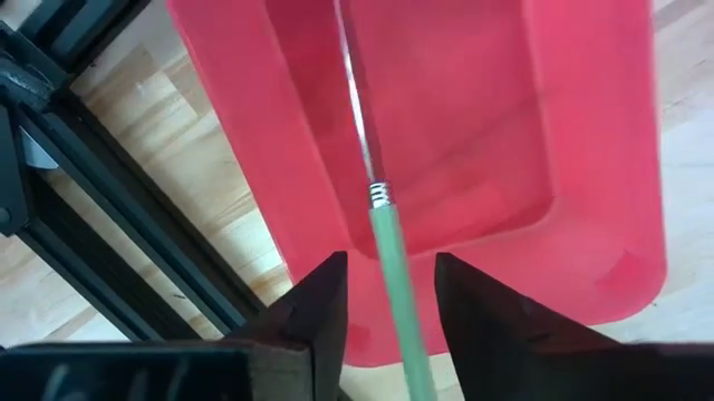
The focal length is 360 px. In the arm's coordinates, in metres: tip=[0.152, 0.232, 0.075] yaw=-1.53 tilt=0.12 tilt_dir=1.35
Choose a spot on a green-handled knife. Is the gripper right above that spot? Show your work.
Green-handled knife: at (384, 227)
Spot straight below the gripper: (394, 246)
Error right in the image ≈ -0.005 m
Error up in the image ≈ 0.006 m
Image right, in the arm's axes = (cos(yaw), sin(yaw)) = (cos(-1.53), sin(-1.53)) = (0.041, -0.999)
Image up, in the arm's axes = (-sin(yaw), cos(yaw)) = (0.999, 0.041)
Move = error right × image right + error up × image up = -0.005 × (0.041, -0.999) + 0.006 × (0.999, 0.041) = (0.006, 0.005) m
New position = tip + move = (0.152, 0.232) + (0.006, 0.005) = (0.158, 0.237) m
Length of the move = √(0.006² + 0.005²) = 0.008 m
Lined up (within 0.02 m)? 0.008 < 0.02, so yes
